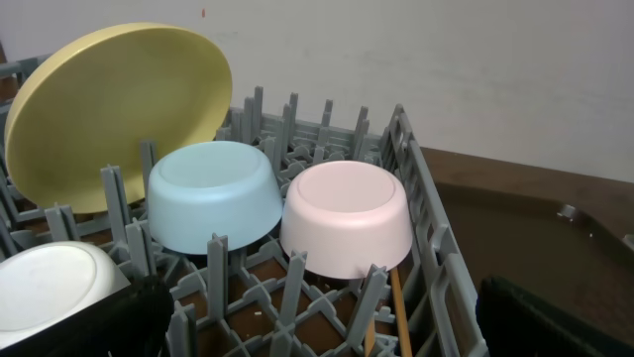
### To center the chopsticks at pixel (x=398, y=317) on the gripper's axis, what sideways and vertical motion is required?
Go 6.5 cm right and 14.5 cm down.

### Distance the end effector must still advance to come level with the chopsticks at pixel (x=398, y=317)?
It's 11.5 cm.

